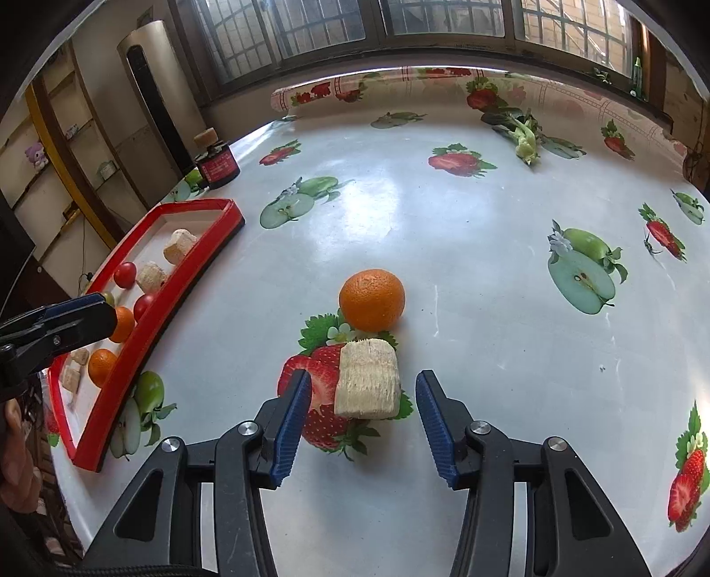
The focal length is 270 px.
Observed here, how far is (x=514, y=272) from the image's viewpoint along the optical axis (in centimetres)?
16.0

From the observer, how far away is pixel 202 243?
0.206 metres

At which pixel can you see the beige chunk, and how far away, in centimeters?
[367, 385], 11.2 centimeters

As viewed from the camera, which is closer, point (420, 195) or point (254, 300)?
point (254, 300)

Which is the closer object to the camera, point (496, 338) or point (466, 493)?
point (466, 493)

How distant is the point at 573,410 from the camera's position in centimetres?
10.3

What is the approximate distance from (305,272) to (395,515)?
16.4 cm

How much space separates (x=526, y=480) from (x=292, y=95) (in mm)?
605

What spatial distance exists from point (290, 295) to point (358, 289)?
6.4cm

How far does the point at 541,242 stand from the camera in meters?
0.170

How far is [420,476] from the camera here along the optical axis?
106 mm

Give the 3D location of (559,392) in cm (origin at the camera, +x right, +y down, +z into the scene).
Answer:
(10.4, 4.6, 11.1)

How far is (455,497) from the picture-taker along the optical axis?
0.096 m

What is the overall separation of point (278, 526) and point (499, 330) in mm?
159

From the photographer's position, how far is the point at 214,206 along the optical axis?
25.3 cm

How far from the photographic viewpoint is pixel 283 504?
106mm

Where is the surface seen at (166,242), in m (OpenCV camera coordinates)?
(-0.251, -0.081, 0.278)

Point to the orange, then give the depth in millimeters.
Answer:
(372, 300), 136 millimeters

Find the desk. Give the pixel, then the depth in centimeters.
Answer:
[444,231], 19.2 centimeters

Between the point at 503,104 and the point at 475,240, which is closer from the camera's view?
the point at 475,240
